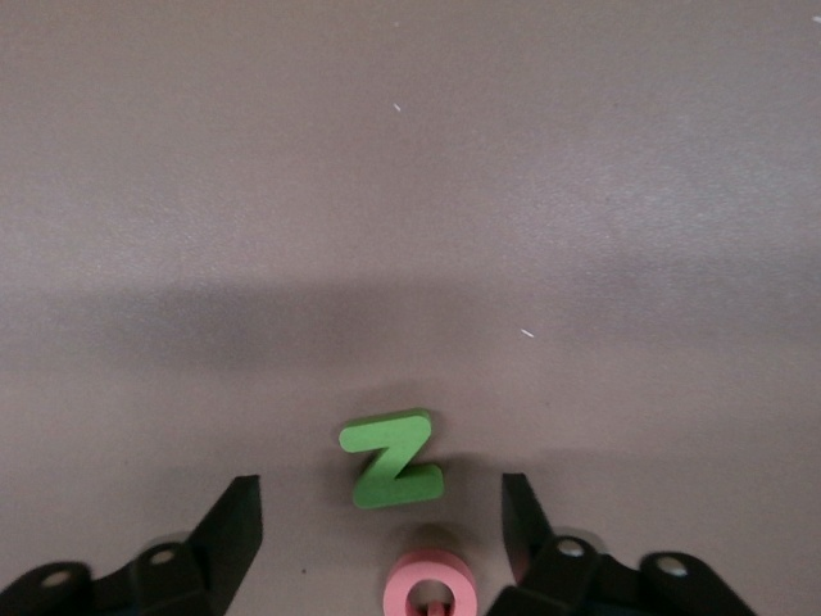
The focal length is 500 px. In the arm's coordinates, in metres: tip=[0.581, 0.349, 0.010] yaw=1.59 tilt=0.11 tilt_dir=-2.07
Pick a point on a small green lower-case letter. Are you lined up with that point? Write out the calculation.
Small green lower-case letter: pixel (389, 481)
Spot straight below the gripper: (383, 482)
Gap right in the picture ~ 0.001 m
Gap up in the picture ~ 0.000 m
Picture right, in the arm's axes = (cos(yaw), sin(yaw)) = (cos(1.59), sin(1.59)) = (-0.019, 1.000)
Picture up, in the arm's axes = (-sin(yaw), cos(yaw)) = (-1.000, -0.019)
Move = gap right * picture right + gap up * picture up = 0.001 * (-0.019, 1.000) + 0.000 * (-1.000, -0.019) = (0.000, 0.001) m
Goal = tip + move = (0.581, 0.349) + (0.000, 0.001) = (0.581, 0.350) m
Length of the move = sqrt(0.000**2 + 0.001**2) = 0.001 m
Lined up (within 0.02 m)? 0.001 < 0.02, so yes
